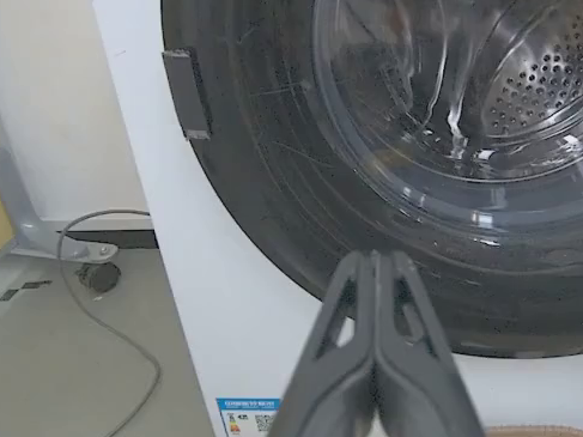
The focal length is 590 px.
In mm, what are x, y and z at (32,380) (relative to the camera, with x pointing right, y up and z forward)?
(-376, -239, 920)

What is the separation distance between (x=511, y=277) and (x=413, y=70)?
18.2 cm

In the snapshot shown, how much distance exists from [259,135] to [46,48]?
755 mm

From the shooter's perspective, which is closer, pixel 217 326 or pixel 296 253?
pixel 296 253

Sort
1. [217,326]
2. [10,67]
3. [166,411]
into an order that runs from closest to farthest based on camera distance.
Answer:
[217,326] < [166,411] < [10,67]

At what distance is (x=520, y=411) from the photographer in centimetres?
54.6

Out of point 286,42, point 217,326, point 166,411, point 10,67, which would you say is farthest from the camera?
point 10,67

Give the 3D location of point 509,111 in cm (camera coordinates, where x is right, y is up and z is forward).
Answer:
(17.5, 8.7, 45.8)

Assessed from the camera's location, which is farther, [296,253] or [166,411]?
[166,411]

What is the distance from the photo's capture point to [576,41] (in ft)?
1.383

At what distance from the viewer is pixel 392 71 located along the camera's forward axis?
0.452 meters

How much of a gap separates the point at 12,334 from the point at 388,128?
2.689 feet

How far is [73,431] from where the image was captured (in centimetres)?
81.0

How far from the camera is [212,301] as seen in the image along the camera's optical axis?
548 millimetres

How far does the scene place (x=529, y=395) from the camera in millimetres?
535

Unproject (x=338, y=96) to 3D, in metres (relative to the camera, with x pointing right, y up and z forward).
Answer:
(0.036, 0.093, 0.455)

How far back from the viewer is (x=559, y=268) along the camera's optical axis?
442 millimetres

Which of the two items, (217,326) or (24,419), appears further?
(24,419)

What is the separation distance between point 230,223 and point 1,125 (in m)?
0.797

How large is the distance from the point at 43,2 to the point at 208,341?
2.324 ft

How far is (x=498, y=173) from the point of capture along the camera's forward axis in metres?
0.478

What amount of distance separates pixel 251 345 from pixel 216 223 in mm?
133

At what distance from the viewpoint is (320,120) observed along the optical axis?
452mm
